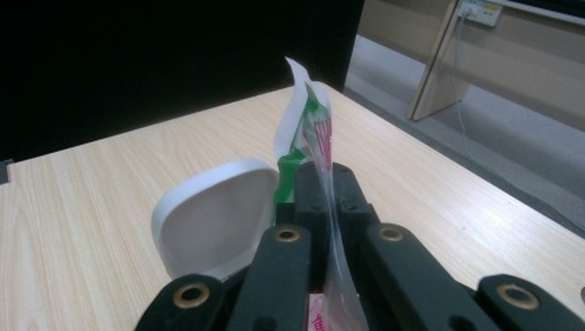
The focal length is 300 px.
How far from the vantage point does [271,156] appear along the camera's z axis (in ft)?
1.437

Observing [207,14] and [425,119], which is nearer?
[207,14]

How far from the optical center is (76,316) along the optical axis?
0.256 metres

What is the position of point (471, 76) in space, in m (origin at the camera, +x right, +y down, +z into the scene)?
(0.887, -0.441, 1.477)

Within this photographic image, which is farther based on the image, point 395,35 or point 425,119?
point 425,119

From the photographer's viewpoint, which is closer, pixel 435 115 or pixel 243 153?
pixel 243 153

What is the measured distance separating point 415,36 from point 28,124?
1.633 metres

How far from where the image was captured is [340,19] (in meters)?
1.150

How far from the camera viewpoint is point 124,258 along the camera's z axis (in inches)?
11.78

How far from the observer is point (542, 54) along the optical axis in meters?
1.240

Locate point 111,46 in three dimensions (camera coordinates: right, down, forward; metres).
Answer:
(-0.347, -0.229, 0.571)

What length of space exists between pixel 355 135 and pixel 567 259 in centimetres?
30.7

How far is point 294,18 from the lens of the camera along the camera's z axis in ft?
2.821

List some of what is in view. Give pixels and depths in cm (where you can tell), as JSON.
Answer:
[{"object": "film", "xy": [312, 124]}, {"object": "open white lid", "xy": [213, 218], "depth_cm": 15.6}]

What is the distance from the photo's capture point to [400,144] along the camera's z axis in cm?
49.1

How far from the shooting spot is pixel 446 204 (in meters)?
0.396

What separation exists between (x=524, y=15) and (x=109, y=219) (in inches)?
63.28

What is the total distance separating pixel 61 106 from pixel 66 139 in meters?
0.074
